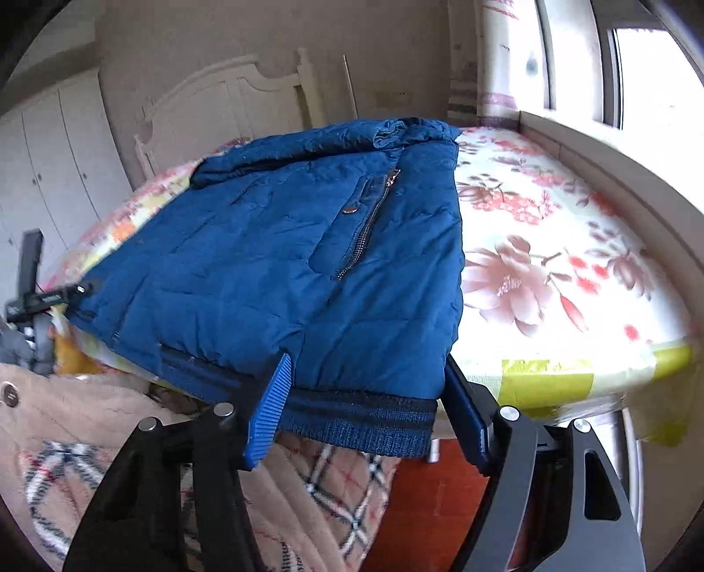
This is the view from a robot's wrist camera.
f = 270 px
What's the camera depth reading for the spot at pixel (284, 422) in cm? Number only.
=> 9.9
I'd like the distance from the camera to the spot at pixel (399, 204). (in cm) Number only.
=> 19.8
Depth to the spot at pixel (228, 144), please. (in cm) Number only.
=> 114.4
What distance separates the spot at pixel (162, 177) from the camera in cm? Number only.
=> 60.4
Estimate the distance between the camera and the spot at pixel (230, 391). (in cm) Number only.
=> 11.3
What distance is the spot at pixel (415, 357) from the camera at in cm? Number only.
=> 9.8
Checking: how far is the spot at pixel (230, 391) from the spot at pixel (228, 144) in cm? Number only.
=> 143.1
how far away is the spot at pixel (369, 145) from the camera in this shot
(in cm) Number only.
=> 33.1
